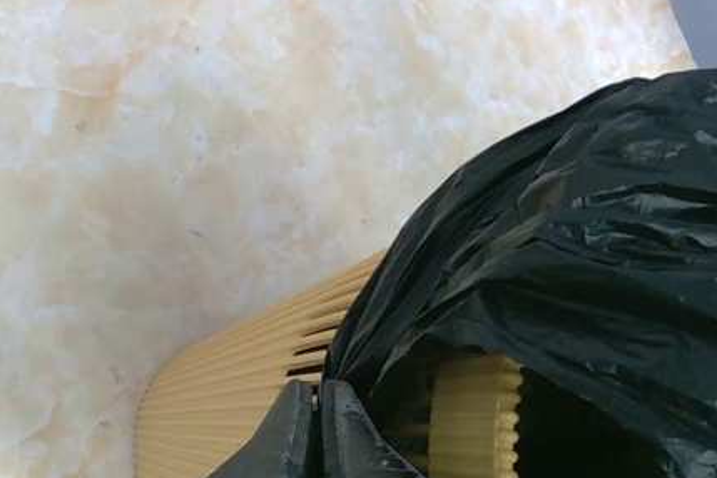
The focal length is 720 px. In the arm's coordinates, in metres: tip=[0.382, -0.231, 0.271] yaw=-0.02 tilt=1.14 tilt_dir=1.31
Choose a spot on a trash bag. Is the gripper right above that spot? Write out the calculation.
Trash bag: pixel (692, 246)
Going straight down, the gripper lands at: (317, 397)
Offset right in the image ≈ 0.018 m
Offset up in the image ≈ 0.014 m
Image right, in the arm's axes = (cos(yaw), sin(yaw)) = (cos(-0.02), sin(-0.02)) = (1.000, -0.020)
Image up, in the arm's axes = (-sin(yaw), cos(yaw)) = (0.020, 1.000)
Move = offset right × image right + offset up × image up = 0.018 × (1.000, -0.020) + 0.014 × (0.020, 1.000) = (0.018, 0.014) m
New position = tip + move = (0.382, -0.231) + (0.018, 0.014) = (0.400, -0.217) m
Length of the move = √(0.018² + 0.014²) = 0.023 m
Lined up (within 0.02 m)? 0.023 ≥ 0.02, so no
